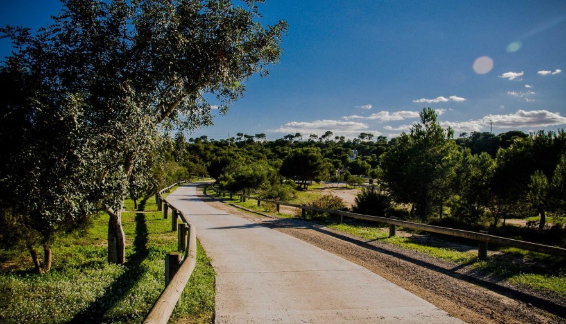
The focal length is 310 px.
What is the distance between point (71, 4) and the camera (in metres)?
8.45

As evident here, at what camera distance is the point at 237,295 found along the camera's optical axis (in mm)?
5941

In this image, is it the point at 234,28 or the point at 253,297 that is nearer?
the point at 253,297

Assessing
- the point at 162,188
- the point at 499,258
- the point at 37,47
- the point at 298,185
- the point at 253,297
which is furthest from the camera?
the point at 298,185

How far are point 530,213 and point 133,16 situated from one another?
26.3 meters

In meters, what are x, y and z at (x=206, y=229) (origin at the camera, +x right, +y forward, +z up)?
(-3.47, 14.16, -3.09)

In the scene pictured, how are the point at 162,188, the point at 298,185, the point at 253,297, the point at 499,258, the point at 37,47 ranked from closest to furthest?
the point at 253,297, the point at 37,47, the point at 499,258, the point at 162,188, the point at 298,185

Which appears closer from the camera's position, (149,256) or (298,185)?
(149,256)

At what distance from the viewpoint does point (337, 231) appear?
13789mm

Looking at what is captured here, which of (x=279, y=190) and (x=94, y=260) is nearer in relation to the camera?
(x=94, y=260)

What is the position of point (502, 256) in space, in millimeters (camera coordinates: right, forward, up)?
(6892, 9727, -2968)

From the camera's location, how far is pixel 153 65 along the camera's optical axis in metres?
9.12

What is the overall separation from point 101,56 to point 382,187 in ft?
72.3

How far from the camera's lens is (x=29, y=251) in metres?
9.04

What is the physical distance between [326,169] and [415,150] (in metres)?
50.6

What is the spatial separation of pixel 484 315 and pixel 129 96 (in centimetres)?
886

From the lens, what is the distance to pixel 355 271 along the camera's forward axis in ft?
25.0

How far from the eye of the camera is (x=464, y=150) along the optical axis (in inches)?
1275

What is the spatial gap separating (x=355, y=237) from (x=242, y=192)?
88.7 ft

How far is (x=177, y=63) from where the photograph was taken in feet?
31.8

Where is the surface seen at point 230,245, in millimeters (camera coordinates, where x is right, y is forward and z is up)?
(-1838, 10766, -2884)

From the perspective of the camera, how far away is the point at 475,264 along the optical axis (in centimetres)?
849

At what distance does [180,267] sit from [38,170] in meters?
3.98
